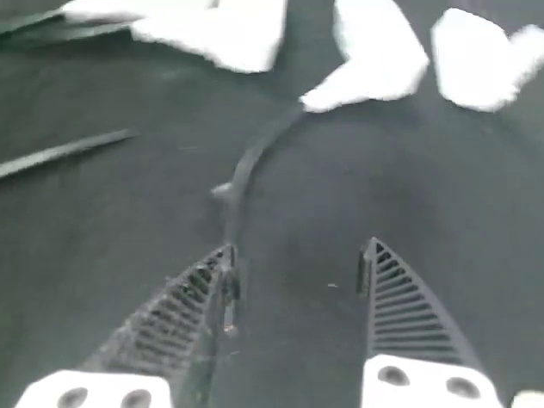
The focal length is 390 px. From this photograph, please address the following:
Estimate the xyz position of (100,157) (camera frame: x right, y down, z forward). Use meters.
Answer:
(-0.076, -0.020, 0.173)

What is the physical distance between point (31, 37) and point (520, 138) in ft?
0.865

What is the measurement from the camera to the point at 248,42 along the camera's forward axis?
18.8 cm

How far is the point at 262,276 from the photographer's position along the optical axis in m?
0.184

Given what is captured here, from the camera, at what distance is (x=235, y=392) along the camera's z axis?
0.574ft

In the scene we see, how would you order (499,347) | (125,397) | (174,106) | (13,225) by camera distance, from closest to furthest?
1. (125,397)
2. (13,225)
3. (174,106)
4. (499,347)

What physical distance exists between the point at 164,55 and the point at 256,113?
52 millimetres

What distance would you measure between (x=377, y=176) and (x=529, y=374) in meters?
0.136

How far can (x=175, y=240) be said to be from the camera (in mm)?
176

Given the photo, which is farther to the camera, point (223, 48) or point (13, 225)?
point (223, 48)

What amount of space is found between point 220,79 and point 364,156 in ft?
0.275

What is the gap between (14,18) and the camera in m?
0.171

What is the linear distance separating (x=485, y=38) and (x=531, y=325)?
170mm

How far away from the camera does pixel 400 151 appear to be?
0.211 metres

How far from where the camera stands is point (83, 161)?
0.171 metres

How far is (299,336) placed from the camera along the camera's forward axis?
185 mm

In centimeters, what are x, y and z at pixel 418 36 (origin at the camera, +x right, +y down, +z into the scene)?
(8.5, -9.7, 22.8)

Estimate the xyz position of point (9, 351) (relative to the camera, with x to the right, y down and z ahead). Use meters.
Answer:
(-0.104, 0.059, 0.155)

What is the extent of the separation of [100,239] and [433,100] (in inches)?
7.40

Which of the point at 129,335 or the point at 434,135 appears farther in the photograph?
the point at 434,135

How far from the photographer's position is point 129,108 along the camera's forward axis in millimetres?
179

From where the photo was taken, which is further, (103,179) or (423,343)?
(103,179)

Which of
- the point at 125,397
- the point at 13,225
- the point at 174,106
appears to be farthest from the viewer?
the point at 174,106
